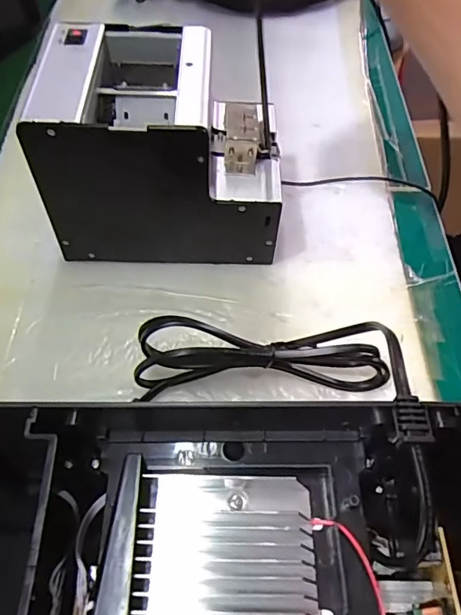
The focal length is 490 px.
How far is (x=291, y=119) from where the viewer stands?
53.2 cm

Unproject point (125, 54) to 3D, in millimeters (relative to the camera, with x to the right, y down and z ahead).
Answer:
(-84, -202, 392)

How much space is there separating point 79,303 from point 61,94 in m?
0.213

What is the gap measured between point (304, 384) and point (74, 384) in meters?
0.170

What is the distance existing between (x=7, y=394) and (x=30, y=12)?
1.856 feet

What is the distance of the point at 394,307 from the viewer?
1.342ft

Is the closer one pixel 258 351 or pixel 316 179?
pixel 258 351

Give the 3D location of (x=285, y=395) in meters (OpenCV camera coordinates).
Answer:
(0.041, 0.065, 0.366)

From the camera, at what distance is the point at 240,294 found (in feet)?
1.357

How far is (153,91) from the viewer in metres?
0.360

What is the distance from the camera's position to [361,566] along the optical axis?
0.217m

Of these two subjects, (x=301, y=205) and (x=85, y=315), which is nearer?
(x=85, y=315)

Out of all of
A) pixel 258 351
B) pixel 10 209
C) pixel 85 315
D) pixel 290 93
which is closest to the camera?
pixel 258 351

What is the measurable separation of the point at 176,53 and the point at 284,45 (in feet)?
0.842

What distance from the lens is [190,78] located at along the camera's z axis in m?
0.352

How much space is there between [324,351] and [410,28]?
202 millimetres

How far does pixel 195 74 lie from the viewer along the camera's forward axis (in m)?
0.354

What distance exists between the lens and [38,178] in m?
0.350

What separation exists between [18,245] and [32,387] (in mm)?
145

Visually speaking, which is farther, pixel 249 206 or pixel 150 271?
pixel 150 271

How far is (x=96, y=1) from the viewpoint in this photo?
2.228 feet

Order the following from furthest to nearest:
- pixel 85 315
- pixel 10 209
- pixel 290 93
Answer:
pixel 290 93, pixel 10 209, pixel 85 315

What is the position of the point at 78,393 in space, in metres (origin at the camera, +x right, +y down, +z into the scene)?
(-0.111, 0.063, 0.360)
